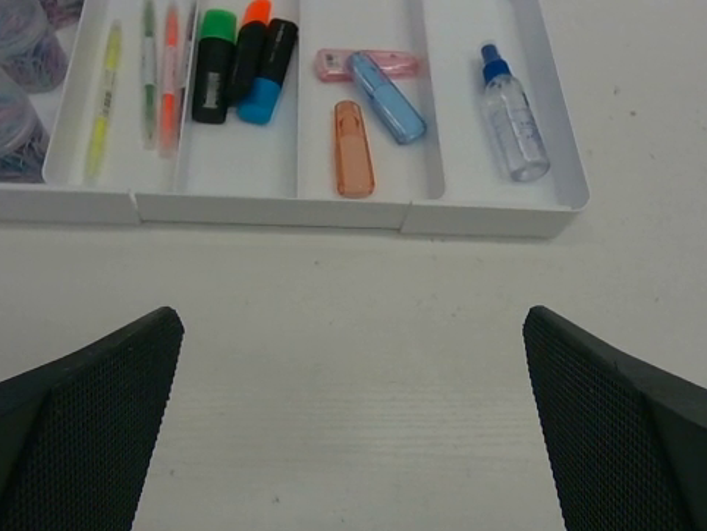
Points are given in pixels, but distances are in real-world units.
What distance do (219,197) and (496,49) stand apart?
0.974 ft

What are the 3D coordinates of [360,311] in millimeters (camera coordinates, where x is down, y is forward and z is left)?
(31, 390, -5)

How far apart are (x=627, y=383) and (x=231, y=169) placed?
364mm

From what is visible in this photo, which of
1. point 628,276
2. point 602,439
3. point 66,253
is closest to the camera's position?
point 602,439

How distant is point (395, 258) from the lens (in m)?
0.410

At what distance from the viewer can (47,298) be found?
369 millimetres

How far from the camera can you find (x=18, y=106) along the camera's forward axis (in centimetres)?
36.7

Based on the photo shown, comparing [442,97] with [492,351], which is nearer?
[492,351]

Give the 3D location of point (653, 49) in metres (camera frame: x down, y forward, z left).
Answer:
(-0.213, 0.540, -0.295)

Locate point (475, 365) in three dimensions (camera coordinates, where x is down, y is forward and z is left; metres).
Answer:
(0.068, 0.384, -0.083)

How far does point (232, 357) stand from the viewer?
0.367 meters

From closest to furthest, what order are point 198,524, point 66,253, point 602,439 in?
point 602,439 → point 198,524 → point 66,253

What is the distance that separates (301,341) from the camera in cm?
37.7

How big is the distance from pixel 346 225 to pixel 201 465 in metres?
0.181

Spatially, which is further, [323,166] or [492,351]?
[323,166]

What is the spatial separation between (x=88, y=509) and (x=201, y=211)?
29.6 cm

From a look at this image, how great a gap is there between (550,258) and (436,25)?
24.0cm

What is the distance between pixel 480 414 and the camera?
1.216 feet

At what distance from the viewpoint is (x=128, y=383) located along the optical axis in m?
0.121

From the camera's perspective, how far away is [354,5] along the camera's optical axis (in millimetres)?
505

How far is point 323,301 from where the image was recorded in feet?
1.279

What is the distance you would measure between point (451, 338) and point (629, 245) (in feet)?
0.563

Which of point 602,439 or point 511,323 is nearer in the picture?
point 602,439
